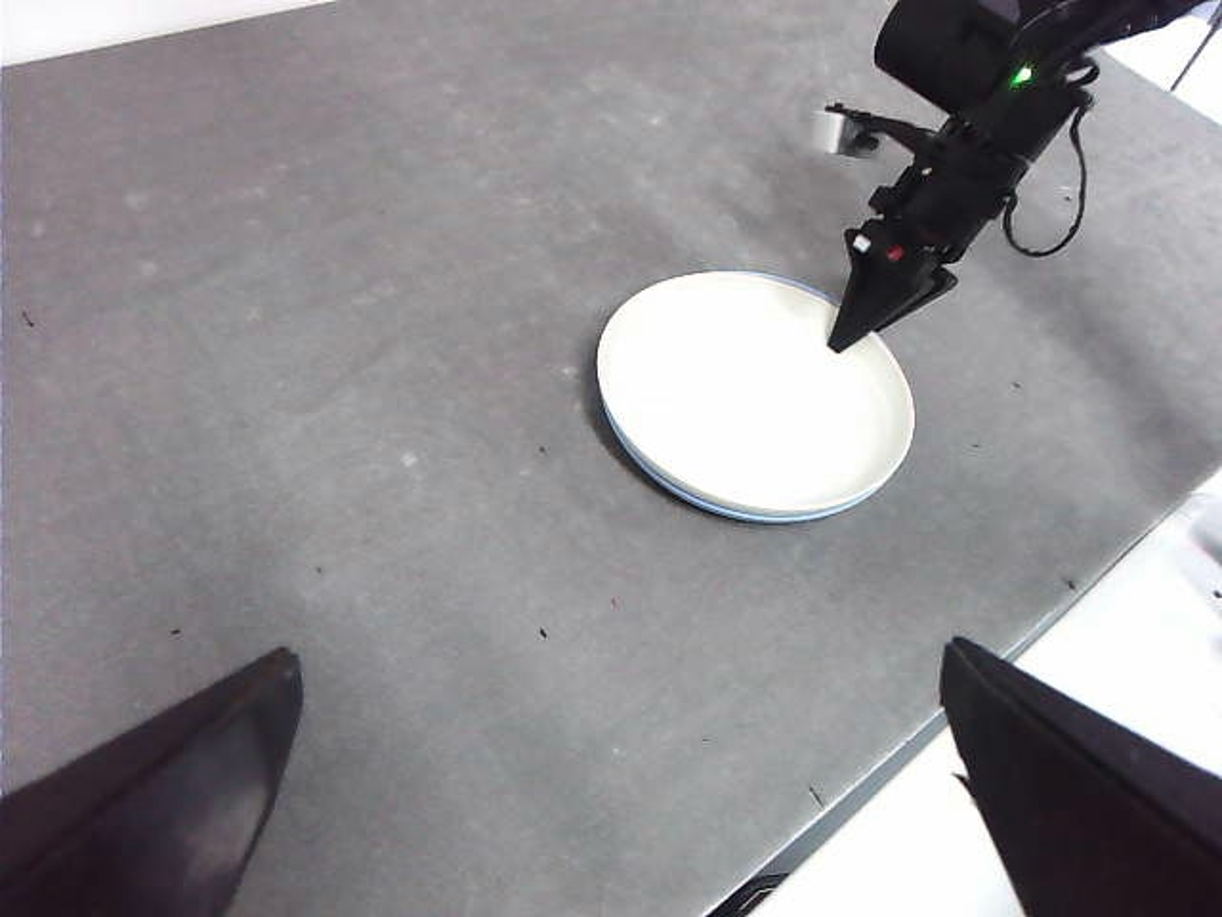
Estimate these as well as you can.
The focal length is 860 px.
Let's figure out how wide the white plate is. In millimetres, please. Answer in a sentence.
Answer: The real width of the white plate is roughly 205 millimetres.
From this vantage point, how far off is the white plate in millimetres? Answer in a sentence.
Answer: In camera coordinates, the white plate has a depth of 563 millimetres.
